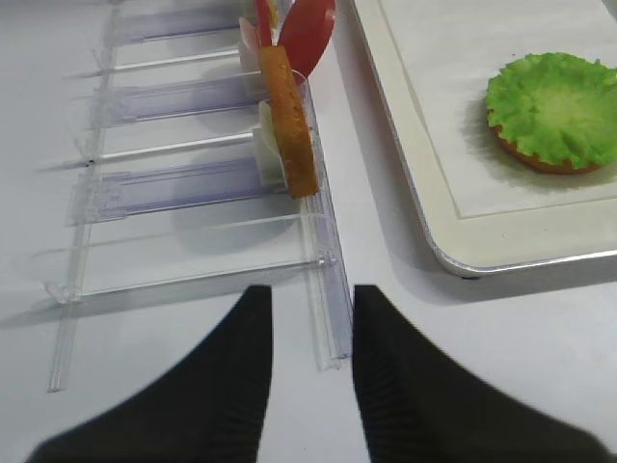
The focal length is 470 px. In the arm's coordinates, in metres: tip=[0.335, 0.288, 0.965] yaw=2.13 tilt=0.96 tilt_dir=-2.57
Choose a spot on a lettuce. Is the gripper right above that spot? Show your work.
Lettuce: pixel (552, 105)
Where the gripper would land: (319, 436)
Gap right in the image ≈ 0.198 m
Gap up in the image ≈ 0.242 m
Image right, in the arm's axes = (cos(yaw), sin(yaw)) = (cos(2.13), sin(2.13)) = (-0.531, 0.848)
Image up, in the arm's axes = (-sin(yaw), cos(yaw)) = (-0.848, -0.531)
Move = gap right × image right + gap up × image up = 0.198 × (-0.531, 0.848) + 0.242 × (-0.848, -0.531) = (-0.310, 0.039) m
Goal = tip + move = (0.335, 0.288) + (-0.310, 0.039) = (0.025, 0.327) m
Distance to move = √((-0.310)² + 0.039²) = 0.312 m
Lined up (within 0.02 m)? 0.312 ≥ 0.02, so no
